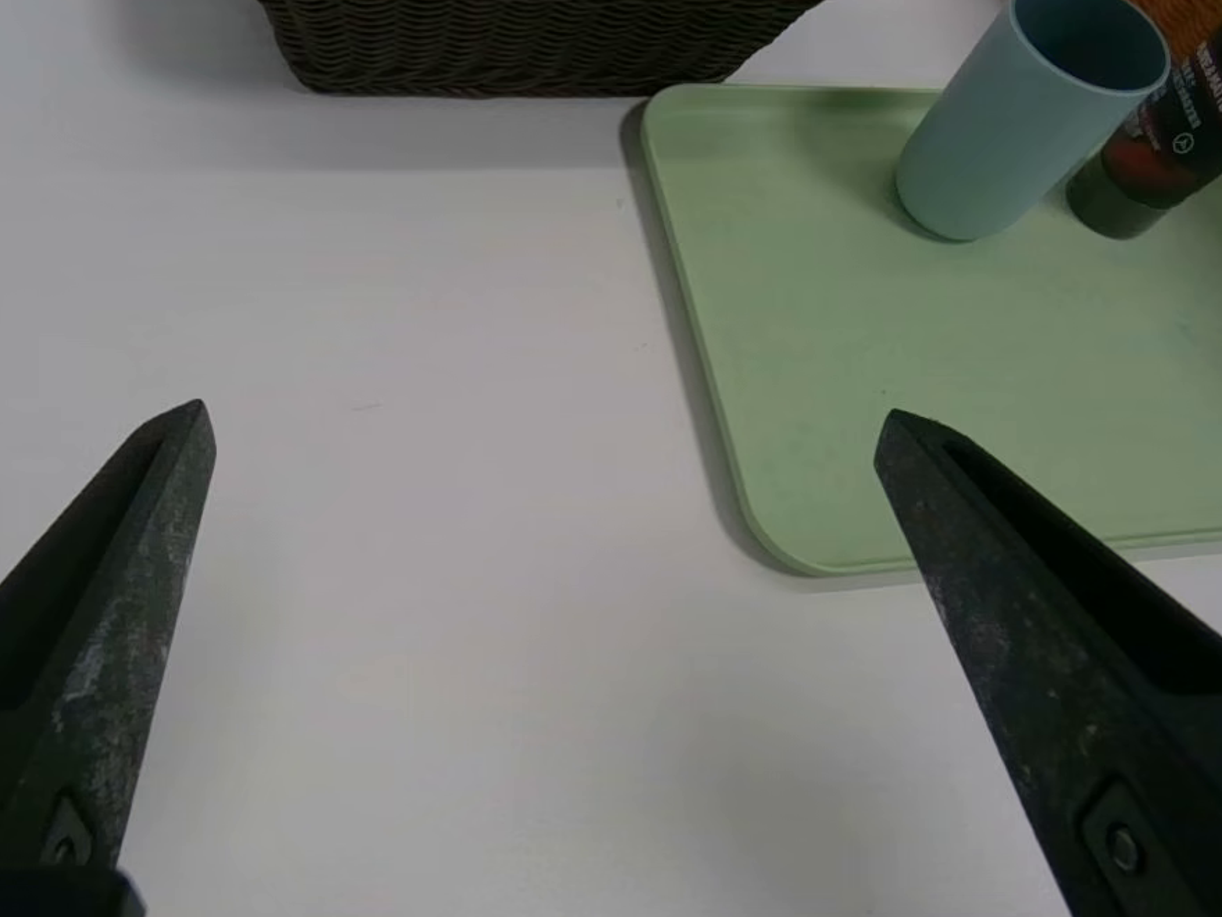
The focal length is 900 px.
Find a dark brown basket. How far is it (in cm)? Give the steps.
Pixel: (406, 25)
Opposite edges: (271, 25), (789, 25)
Size in pixels = 789 - 271 = 518 px
Physical size ≈ 24.1 cm
Depth = focal length × physical size / size in pixels = 900 × 24.1 / 518 = 41.9 cm
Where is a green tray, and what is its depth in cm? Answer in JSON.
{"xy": [1146, 366], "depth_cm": 43.6}
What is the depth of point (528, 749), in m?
0.317
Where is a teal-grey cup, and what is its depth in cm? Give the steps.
Pixel: (1047, 67)
Opposite edges: (969, 56), (1077, 164)
Size in pixels = √((1077 - 969)² + (164 - 56)²) = 153 px
Physical size ≈ 6.7 cm
Depth = focal length × physical size / size in pixels = 900 × 6.7 / 153 = 39.4 cm
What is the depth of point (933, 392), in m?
0.412
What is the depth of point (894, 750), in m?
0.335
